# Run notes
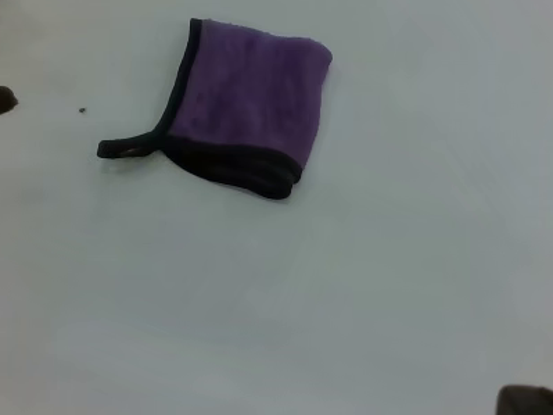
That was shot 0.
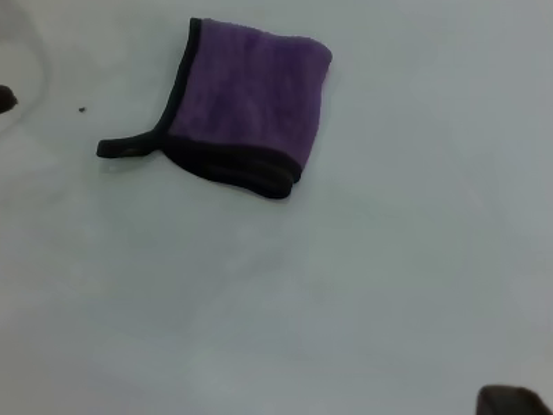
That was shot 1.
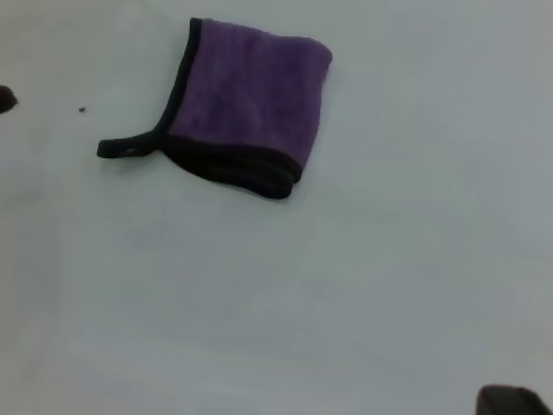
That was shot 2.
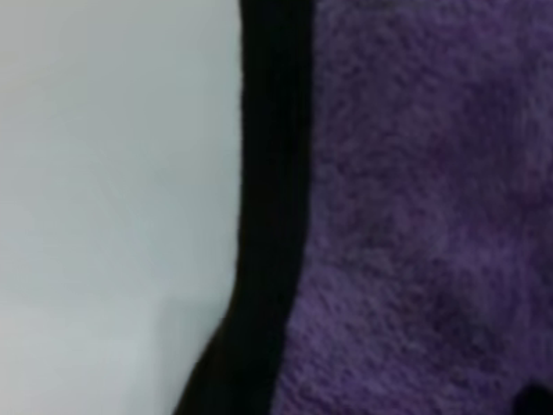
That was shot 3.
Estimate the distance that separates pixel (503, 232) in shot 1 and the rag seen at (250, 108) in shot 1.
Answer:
18.6 centimeters.
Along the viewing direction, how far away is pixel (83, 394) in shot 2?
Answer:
46.9 centimeters.
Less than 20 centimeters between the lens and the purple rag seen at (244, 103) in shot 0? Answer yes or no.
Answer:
No.
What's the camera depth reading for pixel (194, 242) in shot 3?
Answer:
12.9 centimeters.
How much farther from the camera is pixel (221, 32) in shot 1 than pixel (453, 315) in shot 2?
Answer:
8.9 centimeters.
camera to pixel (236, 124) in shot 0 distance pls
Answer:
56.4 centimeters.
